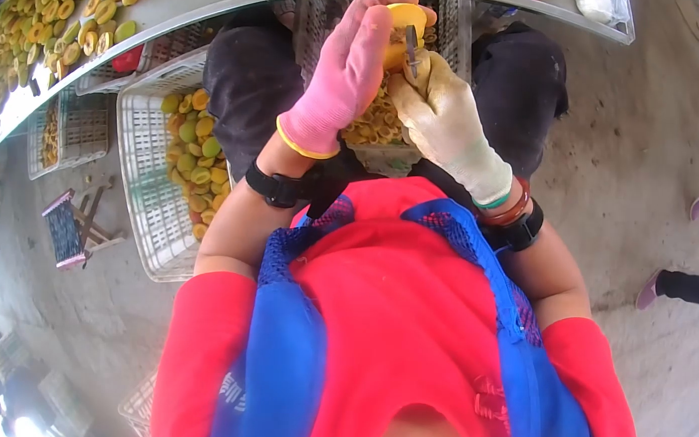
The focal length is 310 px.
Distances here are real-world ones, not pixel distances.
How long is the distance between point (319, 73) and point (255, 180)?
121 millimetres

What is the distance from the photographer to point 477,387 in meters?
0.177

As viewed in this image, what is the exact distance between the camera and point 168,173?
809 mm

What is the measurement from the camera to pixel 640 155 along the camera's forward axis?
0.732 m

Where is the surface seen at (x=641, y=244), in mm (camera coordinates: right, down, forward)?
(1142, 72, 798)

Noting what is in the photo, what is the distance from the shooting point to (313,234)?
0.349 m

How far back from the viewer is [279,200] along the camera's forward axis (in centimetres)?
30.4

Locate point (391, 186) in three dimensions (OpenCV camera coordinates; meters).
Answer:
(0.057, -0.045, 0.424)

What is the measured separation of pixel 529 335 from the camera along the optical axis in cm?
21.2

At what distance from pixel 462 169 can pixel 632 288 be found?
1245 mm

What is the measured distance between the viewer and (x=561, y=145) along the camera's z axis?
0.782 metres

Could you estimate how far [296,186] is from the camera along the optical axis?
0.998ft

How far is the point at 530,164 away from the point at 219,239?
43.0 cm

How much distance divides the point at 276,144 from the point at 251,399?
0.218 meters

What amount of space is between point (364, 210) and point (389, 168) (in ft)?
1.572

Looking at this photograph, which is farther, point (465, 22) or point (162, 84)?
point (162, 84)

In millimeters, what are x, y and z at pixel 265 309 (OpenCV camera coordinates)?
(-60, 61, 202)

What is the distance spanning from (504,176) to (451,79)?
0.102 m

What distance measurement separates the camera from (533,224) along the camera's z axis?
27.0 cm
